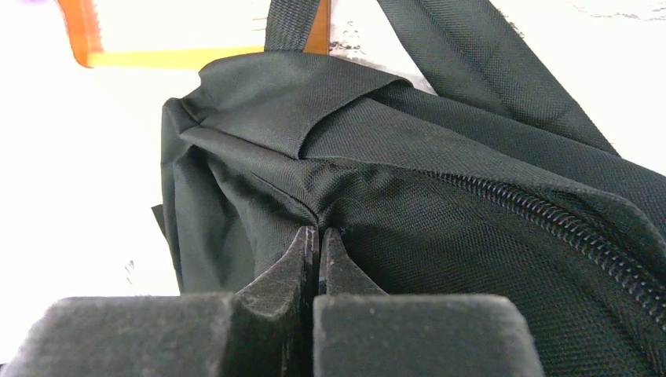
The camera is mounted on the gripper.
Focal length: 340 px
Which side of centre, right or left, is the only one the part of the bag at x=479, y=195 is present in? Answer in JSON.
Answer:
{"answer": "right"}
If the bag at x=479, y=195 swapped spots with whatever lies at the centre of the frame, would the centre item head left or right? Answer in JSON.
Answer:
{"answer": "right"}
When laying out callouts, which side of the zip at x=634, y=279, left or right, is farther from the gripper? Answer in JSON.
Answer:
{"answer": "right"}
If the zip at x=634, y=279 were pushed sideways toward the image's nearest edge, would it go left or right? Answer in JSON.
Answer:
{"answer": "right"}
